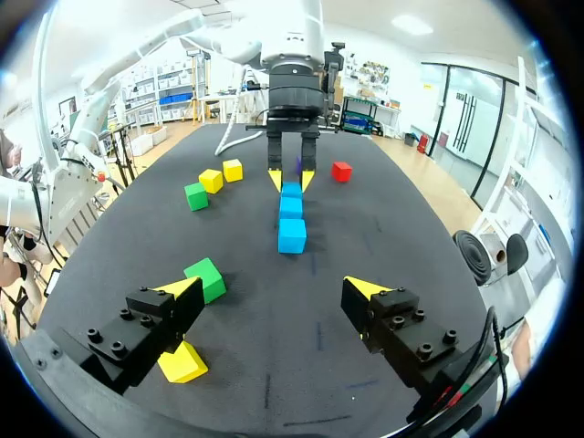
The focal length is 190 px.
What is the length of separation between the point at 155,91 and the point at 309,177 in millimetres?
5196

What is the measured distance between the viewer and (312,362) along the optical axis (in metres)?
0.13

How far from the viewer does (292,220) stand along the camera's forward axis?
234 mm

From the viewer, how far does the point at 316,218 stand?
0.942 ft

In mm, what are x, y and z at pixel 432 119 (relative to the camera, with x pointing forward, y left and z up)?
(3167, -3706, 2236)

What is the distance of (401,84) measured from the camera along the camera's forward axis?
10.697ft

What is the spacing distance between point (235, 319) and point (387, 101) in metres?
5.20

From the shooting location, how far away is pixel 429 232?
275mm

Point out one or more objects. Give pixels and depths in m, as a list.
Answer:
- green cube [207,276]: 0.165 m
- yellow cube [182,361]: 0.098 m

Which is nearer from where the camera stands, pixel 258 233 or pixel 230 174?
pixel 258 233

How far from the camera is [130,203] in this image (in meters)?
0.28

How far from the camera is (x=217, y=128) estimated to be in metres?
0.64

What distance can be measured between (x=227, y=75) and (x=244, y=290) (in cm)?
445.8

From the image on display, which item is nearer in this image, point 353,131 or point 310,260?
point 310,260

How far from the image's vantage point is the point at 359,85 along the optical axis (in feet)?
11.53

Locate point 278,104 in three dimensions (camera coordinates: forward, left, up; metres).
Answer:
(0.192, 0.000, 0.120)

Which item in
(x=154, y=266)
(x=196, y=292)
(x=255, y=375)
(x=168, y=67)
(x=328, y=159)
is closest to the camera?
(x=196, y=292)

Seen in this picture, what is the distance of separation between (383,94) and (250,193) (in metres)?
4.99
